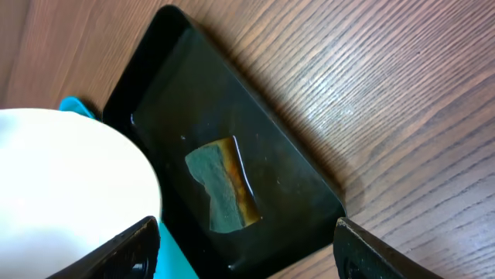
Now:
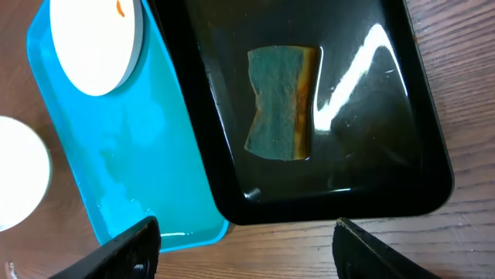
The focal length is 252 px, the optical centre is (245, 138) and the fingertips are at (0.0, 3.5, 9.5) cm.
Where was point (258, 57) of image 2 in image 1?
[192, 159]
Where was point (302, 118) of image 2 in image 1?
[241, 191]
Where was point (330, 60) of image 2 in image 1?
[242, 141]
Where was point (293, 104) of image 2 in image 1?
[229, 183]
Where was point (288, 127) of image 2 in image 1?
[233, 201]
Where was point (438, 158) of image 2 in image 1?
[337, 191]
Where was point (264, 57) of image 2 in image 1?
[196, 158]
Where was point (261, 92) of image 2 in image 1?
[205, 183]
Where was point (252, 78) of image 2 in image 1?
[195, 175]
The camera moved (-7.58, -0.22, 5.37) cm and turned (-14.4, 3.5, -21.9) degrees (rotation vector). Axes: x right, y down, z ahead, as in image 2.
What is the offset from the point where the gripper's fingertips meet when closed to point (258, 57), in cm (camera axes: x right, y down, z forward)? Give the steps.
Match in image 1: (192, 159)
Lens distortion: small
Without the rotation = (192, 159) rotated by (14.4, -3.5, 21.9) degrees = (183, 71)
Disparity in x = 183 − 258 = -75 px
Pixels from centre = 183 − 245 = -62 px
Depth = (focal length × move right − pixels from centre × move ahead) / disparity = (252 × (-7.58) − (-62) × 5.37) / (-75) = (-1910.16 − (-332.94)) / (-75) = -1577.22 / (-75) = 21.0 cm
Right of the camera = (x − centre x) × depth / focal length = (258 − 245) × 21.0 / 252 = 1.1 cm
Down from the camera = (y − centre y) × depth / focal length = (57 − 138) × 21.0 / 252 = -6.8 cm
From the fingertips = (right, down, depth) − fingertips = (1.1, -6.8, 21.0) − (0.0, 3.5, 9.5) = (1.1, -10.3, 11.5) cm
Between the fingers? no
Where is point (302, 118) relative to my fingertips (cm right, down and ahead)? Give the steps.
Match in image 1: (241, 191)
Lens distortion: small
Without the rotation = (241, 191) rotated by (14.4, -3.5, 21.9) degrees = (219, 120)
Disparity in x = 219 − 302 = -83 px
Pixels from centre = 219 − 245 = -26 px
Depth = (focal length × move right − pixels from centre × move ahead) / disparity = (252 × (-7.58) − (-26) × 5.37) / (-83) = (-1910.16 − (-139.62)) / (-83) = -1770.54 / (-83) = 21.3 cm
Right of the camera = (x − centre x) × depth / focal length = (302 − 245) × 21.3 / 252 = 4.8 cm
Down from the camera = (y − centre y) × depth / focal length = (118 − 138) × 21.3 / 252 = -1.7 cm
From the fingertips = (right, down, depth) − fingertips = (4.8, -1.7, 21.3) − (0.0, 3.5, 9.5) = (4.8, -5.2, 11.8) cm
Between the fingers? no
